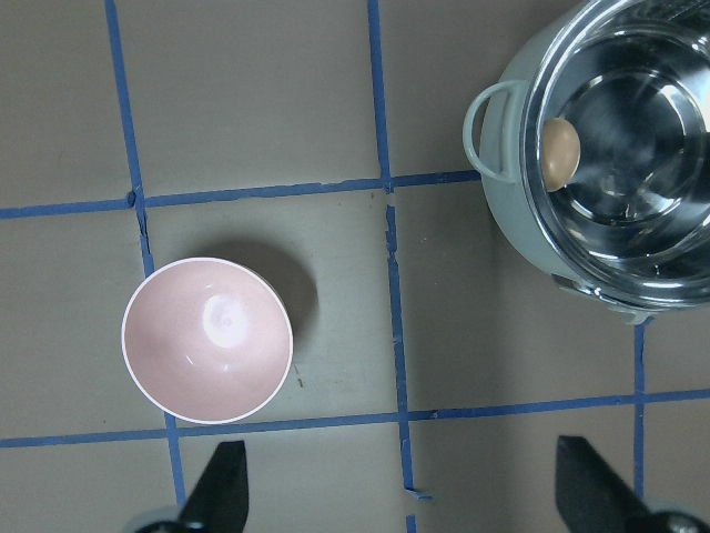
To bring the tool in line with the pot at (619, 69), nudge it right.
Along the tool axis, the pot at (619, 69) sits beyond the tool tip by 30.4 cm.
